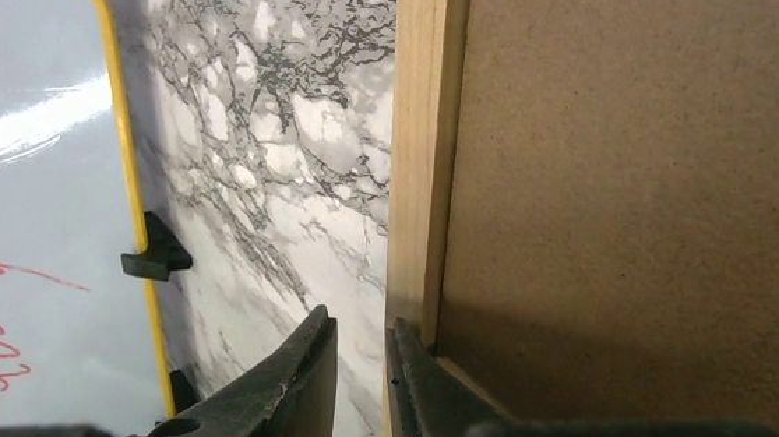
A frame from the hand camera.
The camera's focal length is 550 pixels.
> Which way, and how far, should the hand shift sideways to be centered on the board at (48, 335)? Measure in cm. Use signs: + is left.
+22.6
> How far to go forward till I'm level with the board at (48, 335)? Measure in cm.
12.3
